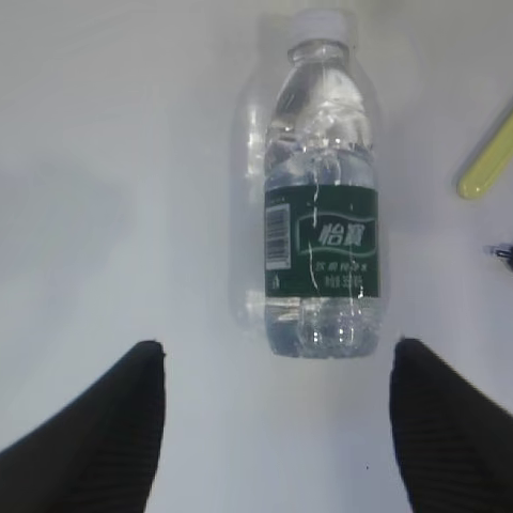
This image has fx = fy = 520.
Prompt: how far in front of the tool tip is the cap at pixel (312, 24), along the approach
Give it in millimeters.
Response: 196

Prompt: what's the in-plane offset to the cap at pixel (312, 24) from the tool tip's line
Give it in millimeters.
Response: 19 right, 79 up

